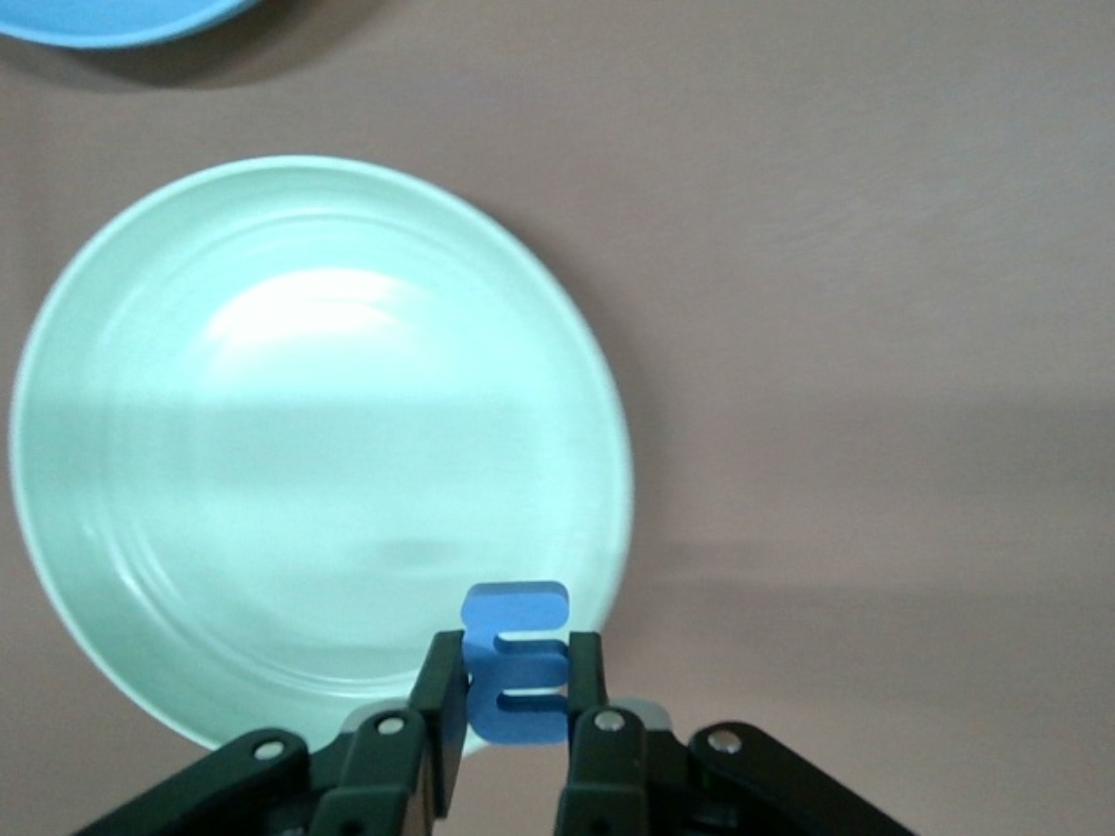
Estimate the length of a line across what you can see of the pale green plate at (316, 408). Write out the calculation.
Physical size ≈ 20.3 cm
Edges: (32, 555), (583, 322)
Size in the image = √((583 - 32)² + (555 - 322)²) = 598 px
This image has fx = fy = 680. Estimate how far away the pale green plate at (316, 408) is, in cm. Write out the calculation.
Distance from the camera = focal length · physical size / size in the image = 680 · 20.3 / 598 = 23.1 cm
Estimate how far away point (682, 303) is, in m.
0.218
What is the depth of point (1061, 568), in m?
0.219
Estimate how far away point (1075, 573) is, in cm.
21.8
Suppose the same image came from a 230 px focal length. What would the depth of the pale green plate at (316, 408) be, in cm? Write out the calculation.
Distance from the camera = focal length · physical size / size in the image = 230 · 20.3 / 598 = 7.8 cm
